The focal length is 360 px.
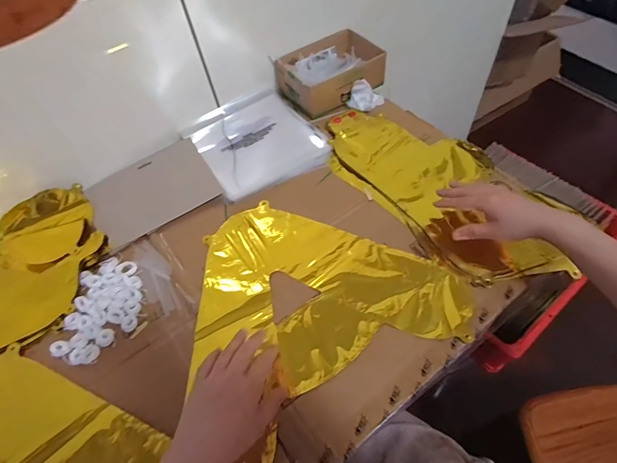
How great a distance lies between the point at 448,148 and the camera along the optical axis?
0.622 meters

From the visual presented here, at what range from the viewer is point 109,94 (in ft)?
1.957

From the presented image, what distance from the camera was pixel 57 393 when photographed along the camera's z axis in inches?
19.08

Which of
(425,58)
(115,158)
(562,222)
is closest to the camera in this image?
(562,222)

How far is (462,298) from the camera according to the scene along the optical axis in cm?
48.2

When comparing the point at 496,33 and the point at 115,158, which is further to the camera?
the point at 496,33

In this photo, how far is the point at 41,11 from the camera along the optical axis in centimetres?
46.0

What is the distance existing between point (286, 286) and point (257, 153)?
29.0cm

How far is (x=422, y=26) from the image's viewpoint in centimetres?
124.6

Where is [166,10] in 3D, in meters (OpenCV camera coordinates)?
(-0.217, -0.338, 0.558)

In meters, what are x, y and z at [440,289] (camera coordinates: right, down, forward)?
(0.177, 0.078, 0.490)

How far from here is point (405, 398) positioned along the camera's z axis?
426 mm

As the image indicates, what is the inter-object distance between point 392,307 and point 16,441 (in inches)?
19.11

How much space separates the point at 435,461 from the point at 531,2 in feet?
5.212

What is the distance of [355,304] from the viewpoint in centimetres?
48.9

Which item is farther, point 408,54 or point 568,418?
point 408,54

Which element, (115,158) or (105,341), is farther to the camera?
(115,158)

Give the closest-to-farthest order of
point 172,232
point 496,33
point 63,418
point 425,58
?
point 63,418 < point 172,232 < point 496,33 < point 425,58

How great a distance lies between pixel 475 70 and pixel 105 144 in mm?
1198

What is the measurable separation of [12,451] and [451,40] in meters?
1.466

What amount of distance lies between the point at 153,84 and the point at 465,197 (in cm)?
53.2

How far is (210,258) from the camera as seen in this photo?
1.783 feet

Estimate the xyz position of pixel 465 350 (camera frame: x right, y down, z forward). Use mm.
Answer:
(195, 148, 453)
